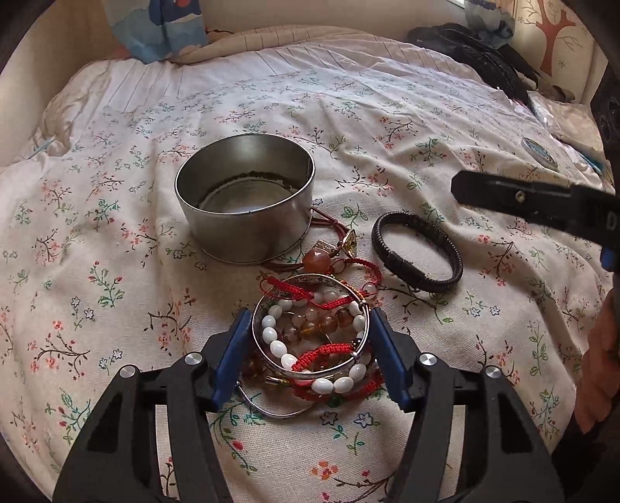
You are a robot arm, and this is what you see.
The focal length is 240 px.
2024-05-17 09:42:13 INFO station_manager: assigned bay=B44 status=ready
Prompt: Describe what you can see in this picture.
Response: A gripper with blue-padded jaws reaches toward a pile of bracelets on a floral bedspread, with an open metal tin and a black braided band nearby.

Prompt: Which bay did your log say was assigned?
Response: Bay B44

Prompt: From where this photo was taken, how far away is the round open metal tin at pixel (244, 201)?
Response: Roughly 195 mm

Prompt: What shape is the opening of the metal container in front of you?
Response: Its opening is round.

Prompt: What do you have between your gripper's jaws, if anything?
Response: A pile of bracelets, including a silver-coloured bangle and white beads, is between the jaws.

